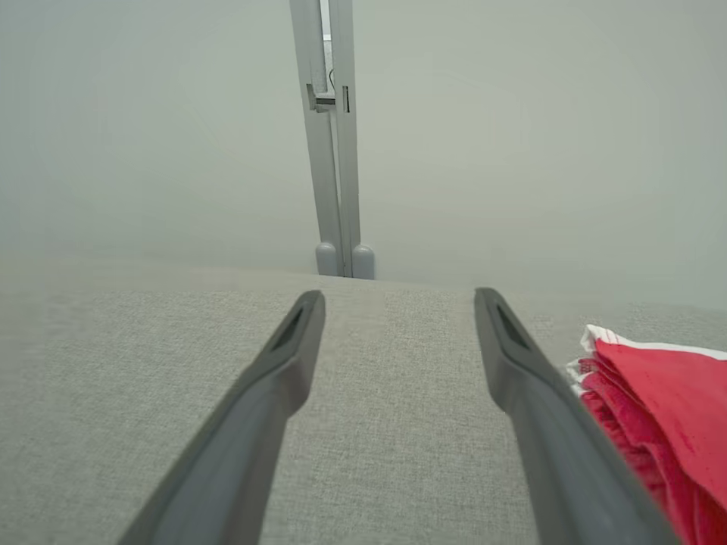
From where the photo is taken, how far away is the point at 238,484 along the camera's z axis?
0.063m

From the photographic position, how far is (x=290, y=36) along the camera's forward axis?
0.505 m

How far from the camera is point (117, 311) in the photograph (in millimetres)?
344

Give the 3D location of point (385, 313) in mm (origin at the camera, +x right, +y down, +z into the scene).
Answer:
(20, 37, 338)

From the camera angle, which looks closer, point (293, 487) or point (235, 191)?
point (293, 487)

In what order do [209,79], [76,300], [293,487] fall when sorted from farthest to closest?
[209,79]
[76,300]
[293,487]

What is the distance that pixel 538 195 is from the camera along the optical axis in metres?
0.555

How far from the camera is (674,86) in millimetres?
439

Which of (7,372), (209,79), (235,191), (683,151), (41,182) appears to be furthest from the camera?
(41,182)

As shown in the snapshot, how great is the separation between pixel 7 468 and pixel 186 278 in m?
0.207

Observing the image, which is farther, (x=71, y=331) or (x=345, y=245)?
(x=345, y=245)

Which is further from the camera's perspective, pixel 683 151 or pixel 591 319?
pixel 683 151

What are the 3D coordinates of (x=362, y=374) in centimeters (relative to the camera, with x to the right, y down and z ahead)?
(0.0, 7.5, 27.4)

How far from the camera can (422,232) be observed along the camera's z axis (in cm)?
63.4

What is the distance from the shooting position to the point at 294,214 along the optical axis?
2.181ft

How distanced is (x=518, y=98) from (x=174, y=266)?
47.7cm

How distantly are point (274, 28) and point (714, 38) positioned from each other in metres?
0.550

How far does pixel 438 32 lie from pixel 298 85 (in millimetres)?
205

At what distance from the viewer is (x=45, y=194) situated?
0.759 meters

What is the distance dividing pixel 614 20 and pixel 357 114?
13.44 inches

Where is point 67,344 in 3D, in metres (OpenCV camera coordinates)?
(-0.238, 0.058, 0.309)

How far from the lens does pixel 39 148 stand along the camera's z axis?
0.697 metres

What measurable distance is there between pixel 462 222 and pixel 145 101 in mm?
544
